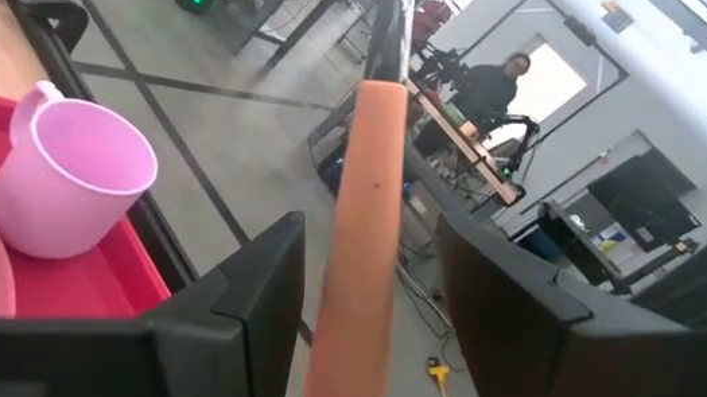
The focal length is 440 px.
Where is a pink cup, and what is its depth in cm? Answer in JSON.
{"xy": [76, 183], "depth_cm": 26.4}
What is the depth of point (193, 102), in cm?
246.3
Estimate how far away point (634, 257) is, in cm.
272.7
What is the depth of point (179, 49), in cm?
277.5
